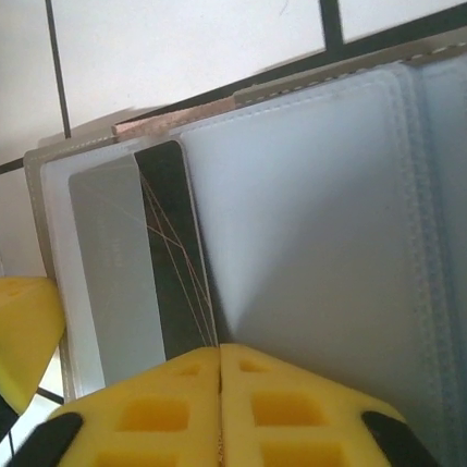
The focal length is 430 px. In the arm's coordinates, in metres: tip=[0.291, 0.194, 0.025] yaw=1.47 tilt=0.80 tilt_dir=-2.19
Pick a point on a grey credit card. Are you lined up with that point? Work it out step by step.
Grey credit card: pixel (120, 271)
Spot straight below the gripper: (260, 348)
Offset right in the image ~ -0.039 m
Offset up in the image ~ 0.016 m
Image right, in the arm's axes = (cos(yaw), sin(yaw)) = (cos(1.47), sin(1.47)) = (0.101, 0.995)
Image up, in the arm's axes = (-sin(yaw), cos(yaw)) = (-0.995, 0.101)
Move = offset right * image right + offset up * image up = -0.039 * (0.101, 0.995) + 0.016 * (-0.995, 0.101) = (-0.020, -0.037) m
Target = tip + move = (0.291, 0.194) + (-0.020, -0.037) = (0.271, 0.157) m
Length of the move = sqrt((-0.020)**2 + (-0.037)**2) = 0.042 m
Lined up (within 0.02 m)? 0.042 >= 0.02, so no
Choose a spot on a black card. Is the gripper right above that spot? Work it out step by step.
Black card: pixel (174, 238)
Spot straight below the gripper: (260, 348)
Offset right in the image ~ -0.015 m
Offset up in the image ~ 0.028 m
Image right, in the arm's axes = (cos(yaw), sin(yaw)) = (cos(1.47), sin(1.47)) = (0.101, 0.995)
Image up, in the arm's axes = (-sin(yaw), cos(yaw)) = (-0.995, 0.101)
Move = offset right * image right + offset up * image up = -0.015 * (0.101, 0.995) + 0.028 * (-0.995, 0.101) = (-0.029, -0.012) m
Target = tip + move = (0.291, 0.194) + (-0.029, -0.012) = (0.262, 0.182) m
Length of the move = sqrt((-0.029)**2 + (-0.012)**2) = 0.031 m
Lined up (within 0.02 m)? 0.031 >= 0.02, so no
